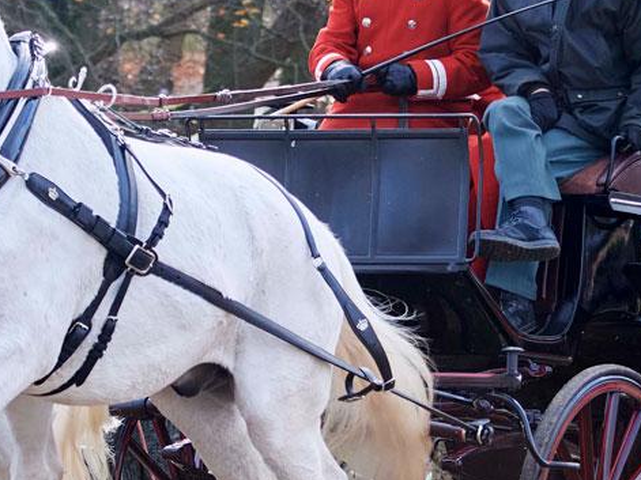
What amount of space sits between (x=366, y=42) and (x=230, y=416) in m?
2.27

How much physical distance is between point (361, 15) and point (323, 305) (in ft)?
8.02

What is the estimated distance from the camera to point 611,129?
1398cm

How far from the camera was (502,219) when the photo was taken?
537 inches

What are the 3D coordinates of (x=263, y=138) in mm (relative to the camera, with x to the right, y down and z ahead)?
(-177, -317, 14552)

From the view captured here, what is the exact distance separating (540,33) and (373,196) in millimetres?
761

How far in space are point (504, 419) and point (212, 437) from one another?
4.47ft

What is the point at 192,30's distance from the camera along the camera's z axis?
30.4m

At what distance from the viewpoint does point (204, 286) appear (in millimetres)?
12540

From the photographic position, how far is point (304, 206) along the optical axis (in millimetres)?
13828

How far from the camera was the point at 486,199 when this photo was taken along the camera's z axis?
45.9ft

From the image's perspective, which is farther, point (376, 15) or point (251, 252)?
point (376, 15)

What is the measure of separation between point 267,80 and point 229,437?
18055 millimetres

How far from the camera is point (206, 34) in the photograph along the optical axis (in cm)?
3024

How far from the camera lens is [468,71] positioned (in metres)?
14.8

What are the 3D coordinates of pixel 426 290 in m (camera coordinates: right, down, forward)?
(0.32, 0.15, 14.03)

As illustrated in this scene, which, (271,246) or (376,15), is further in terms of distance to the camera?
(376,15)

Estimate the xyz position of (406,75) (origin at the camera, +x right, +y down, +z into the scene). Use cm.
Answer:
(26, -51, 1447)

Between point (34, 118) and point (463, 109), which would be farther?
point (463, 109)

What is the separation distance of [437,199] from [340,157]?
1.86 ft

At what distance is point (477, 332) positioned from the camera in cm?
1423
